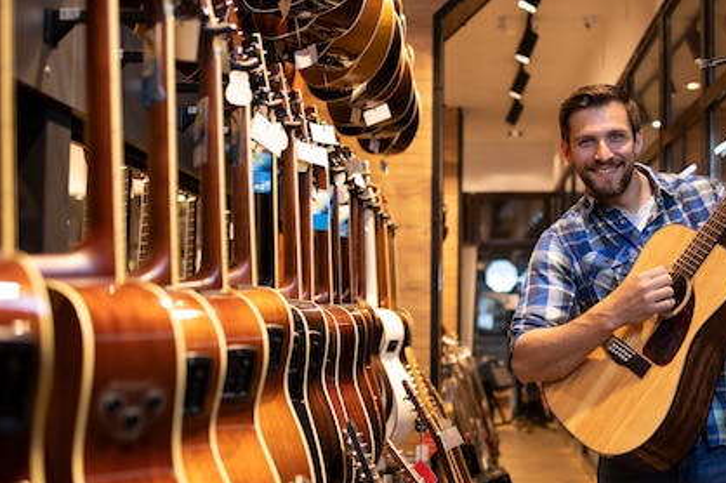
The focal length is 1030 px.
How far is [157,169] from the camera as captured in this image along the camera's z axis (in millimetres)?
1299

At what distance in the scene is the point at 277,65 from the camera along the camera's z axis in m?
2.20

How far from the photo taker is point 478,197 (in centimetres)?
1455

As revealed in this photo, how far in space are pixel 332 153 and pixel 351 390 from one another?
29.4 inches

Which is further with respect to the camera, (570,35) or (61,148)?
(570,35)

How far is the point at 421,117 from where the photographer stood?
425cm

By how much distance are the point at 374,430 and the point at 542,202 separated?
40.5ft

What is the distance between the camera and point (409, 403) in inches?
110

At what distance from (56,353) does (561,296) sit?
1.57 meters

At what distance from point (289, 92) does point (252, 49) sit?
289 millimetres

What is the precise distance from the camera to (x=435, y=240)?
428 centimetres

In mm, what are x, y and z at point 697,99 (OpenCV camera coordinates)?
(1460, -618, 4477)

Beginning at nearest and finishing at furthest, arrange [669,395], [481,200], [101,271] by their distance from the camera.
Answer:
[101,271] → [669,395] → [481,200]

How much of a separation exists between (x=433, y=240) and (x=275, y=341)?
9.40 ft

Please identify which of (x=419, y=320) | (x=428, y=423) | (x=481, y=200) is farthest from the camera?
(x=481, y=200)

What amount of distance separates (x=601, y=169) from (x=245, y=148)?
0.96 metres

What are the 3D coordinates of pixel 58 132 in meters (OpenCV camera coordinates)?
(-0.48, -0.17, 1.65)

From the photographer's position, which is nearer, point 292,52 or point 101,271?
point 101,271

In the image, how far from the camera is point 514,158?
14.3m

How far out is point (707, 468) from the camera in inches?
84.7

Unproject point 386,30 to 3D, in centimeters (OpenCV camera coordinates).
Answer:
(5, -49, 240)

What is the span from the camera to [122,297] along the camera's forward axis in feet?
3.38

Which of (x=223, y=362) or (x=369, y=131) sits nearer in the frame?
(x=223, y=362)
